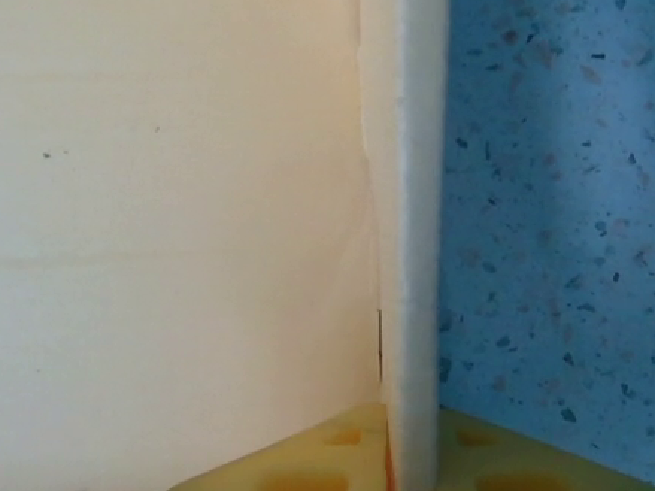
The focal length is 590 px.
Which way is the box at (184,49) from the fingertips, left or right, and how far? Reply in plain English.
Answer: Probably 35 mm left.
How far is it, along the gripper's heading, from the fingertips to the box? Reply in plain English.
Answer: Looks like 25 mm.
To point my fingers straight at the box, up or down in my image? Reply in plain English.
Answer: The gripper should go up.
